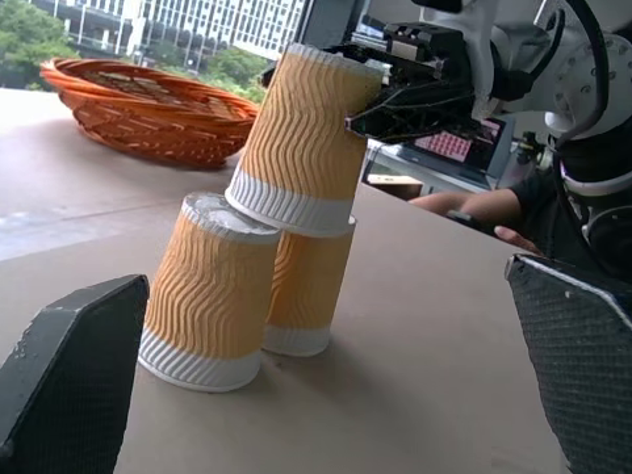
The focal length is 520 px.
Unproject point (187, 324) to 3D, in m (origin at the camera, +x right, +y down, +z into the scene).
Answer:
(-0.064, 0.044, 0.252)

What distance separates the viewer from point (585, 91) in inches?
14.16

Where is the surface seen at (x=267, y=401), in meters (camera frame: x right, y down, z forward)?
(-0.025, 0.086, 0.264)

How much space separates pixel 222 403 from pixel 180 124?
36.7cm

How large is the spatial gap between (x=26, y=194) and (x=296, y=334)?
0.820 ft

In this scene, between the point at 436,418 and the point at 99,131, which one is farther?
the point at 99,131

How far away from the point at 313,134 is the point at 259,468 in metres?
0.165

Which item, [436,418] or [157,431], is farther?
[436,418]

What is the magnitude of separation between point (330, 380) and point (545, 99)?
23.6cm

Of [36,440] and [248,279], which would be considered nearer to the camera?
[36,440]

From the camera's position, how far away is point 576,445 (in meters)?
0.081

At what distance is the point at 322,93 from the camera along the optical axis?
27.0cm

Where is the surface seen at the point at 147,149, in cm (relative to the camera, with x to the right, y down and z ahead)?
(-18.6, -9.7, 56.5)

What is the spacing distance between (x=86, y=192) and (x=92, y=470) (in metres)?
0.404

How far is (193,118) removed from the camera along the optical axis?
53.9 cm

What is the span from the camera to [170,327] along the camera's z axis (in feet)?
0.833

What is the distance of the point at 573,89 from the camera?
14.17 inches

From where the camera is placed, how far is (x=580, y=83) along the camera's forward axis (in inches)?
14.07

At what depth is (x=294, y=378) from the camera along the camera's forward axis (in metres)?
0.293

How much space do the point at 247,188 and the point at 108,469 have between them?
214 millimetres

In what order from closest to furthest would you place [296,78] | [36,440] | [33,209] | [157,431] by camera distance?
[36,440] → [157,431] → [296,78] → [33,209]

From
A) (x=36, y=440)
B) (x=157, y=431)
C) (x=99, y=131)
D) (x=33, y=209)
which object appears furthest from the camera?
(x=99, y=131)

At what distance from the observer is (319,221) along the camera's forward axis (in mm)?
285
